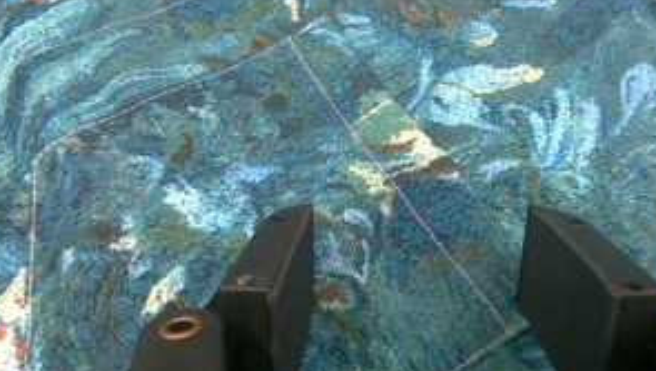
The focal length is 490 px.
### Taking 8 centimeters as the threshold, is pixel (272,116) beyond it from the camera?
yes

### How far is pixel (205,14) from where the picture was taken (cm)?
16 centimeters

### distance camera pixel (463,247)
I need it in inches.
4 inches

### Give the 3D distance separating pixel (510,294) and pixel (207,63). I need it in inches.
4 inches

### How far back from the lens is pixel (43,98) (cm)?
14 centimeters

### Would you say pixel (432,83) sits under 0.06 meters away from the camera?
no

